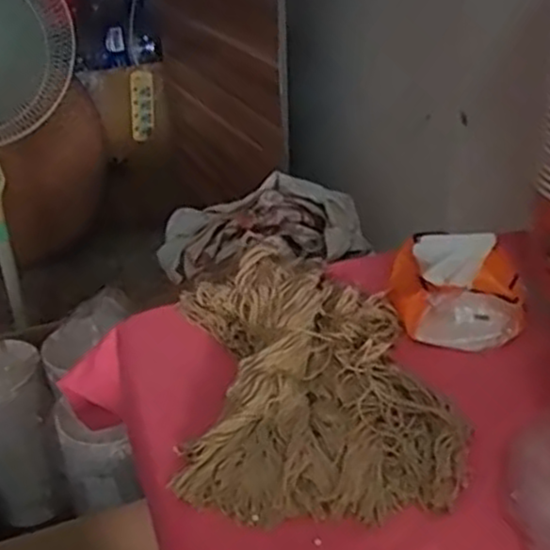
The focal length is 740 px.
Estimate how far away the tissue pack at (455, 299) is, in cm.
76.9
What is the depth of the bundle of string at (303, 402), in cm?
69.7
